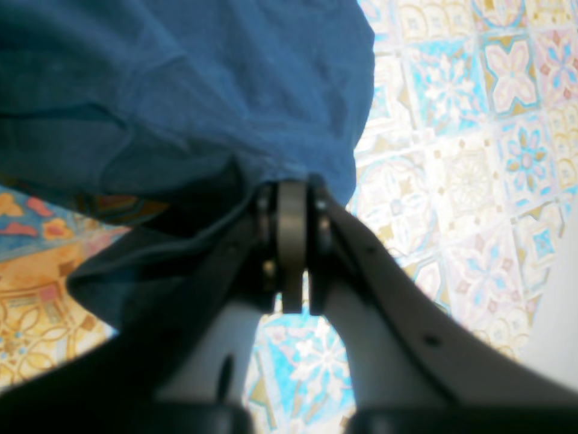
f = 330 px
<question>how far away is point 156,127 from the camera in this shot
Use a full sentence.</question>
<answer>Point 156,127 has a depth from the camera of 17.8cm.</answer>
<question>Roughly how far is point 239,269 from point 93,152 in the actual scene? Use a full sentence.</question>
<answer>The Euclidean distance from point 239,269 to point 93,152 measures 14.0cm.</answer>
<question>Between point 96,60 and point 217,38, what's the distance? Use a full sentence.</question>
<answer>The distance of point 96,60 from point 217,38 is about 7.2cm.</answer>
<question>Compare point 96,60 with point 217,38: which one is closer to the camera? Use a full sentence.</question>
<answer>The nearer to the camera, of point 96,60 and point 217,38, is point 96,60.</answer>
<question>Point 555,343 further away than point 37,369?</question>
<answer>yes</answer>
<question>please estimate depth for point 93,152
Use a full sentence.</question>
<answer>The estimated depth of point 93,152 from the camera is 17.5cm.</answer>
